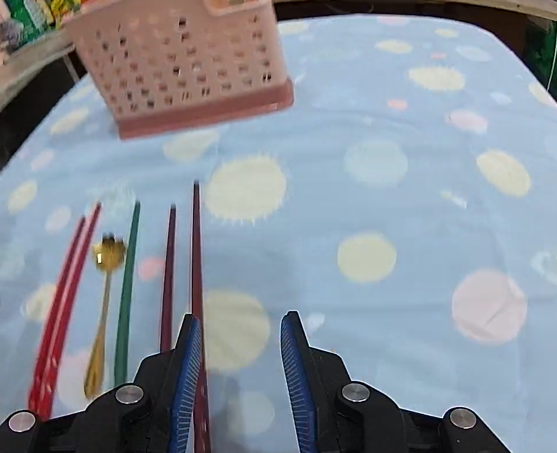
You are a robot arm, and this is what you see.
Distance of the purple chopsticks at 196,265 from the lens, in centimetres? A rough figure will do.
23cm.

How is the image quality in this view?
The picture is evenly lit but somewhat soft, with little fine detail.

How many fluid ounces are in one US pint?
16 fluid ounces

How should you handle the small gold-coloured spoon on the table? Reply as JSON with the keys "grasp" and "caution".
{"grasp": "Close the fingers gently across the middle of the handle", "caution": "Avoid bumping the thin sticks lying on either side"}

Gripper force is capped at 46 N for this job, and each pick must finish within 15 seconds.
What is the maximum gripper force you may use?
The gripper force is capped at 46 N.

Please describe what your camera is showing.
A pale blue table covering with coloured dots has several slim sticks and a small gold spoon laid out on it, with a pink perforated basket behind them and dark gripper parts at the bottom edge.

Find the depth of the surface at 252,125. In centimetres, please. A rough figure will do.
31cm.

